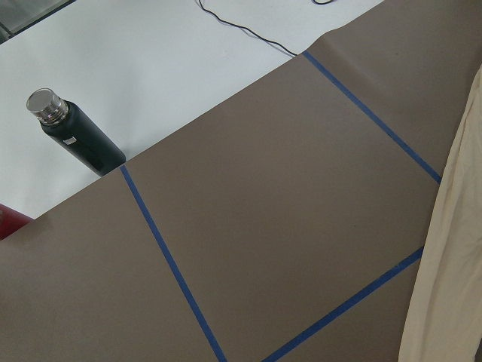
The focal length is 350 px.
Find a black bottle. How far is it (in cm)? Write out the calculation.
Location: (62, 120)
Opposite edges: (61, 145), (88, 117)
Apparent span = sqrt((88 - 61)**2 + (145 - 117)**2) = 39 px
Actual span ~ 6.8 cm
Distance = focal length * actual span / apparent span = 350 * 6.8 / 39 = 61.0 cm
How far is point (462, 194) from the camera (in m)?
0.50
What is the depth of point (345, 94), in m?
0.61
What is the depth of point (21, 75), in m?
0.94
